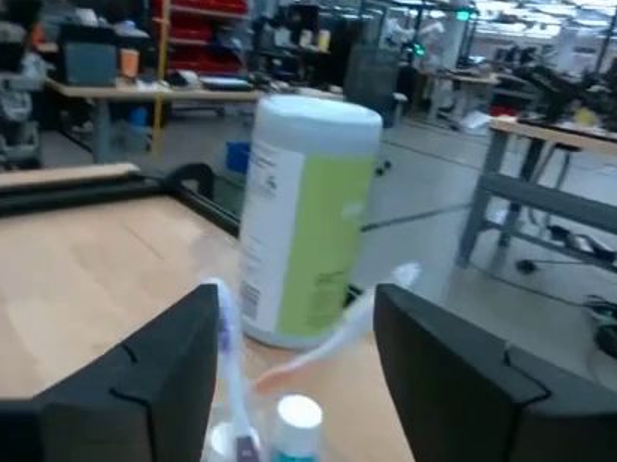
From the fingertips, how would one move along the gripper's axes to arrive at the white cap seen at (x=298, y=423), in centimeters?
1.3 centimeters to the right, 11.8 centimeters down, 8.7 centimeters forward
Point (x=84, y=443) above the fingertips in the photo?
no
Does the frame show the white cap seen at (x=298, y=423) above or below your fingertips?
below
